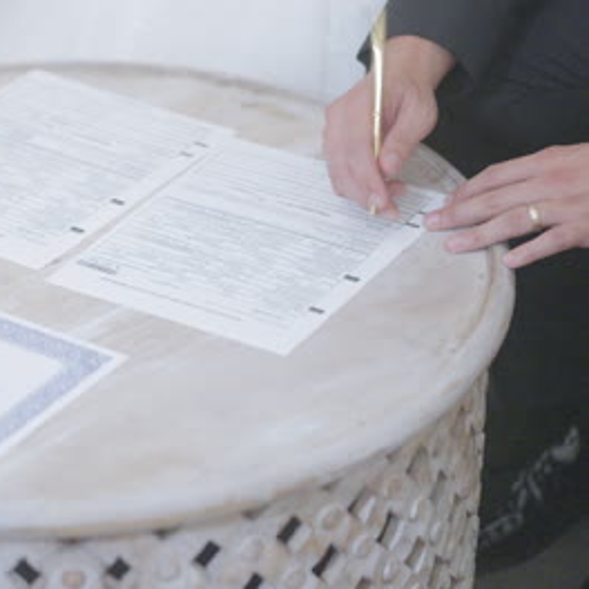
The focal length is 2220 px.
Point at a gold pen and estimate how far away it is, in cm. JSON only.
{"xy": [378, 85], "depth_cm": 156.2}
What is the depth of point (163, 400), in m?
1.36
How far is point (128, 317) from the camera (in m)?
1.44
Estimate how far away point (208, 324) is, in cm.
142.9
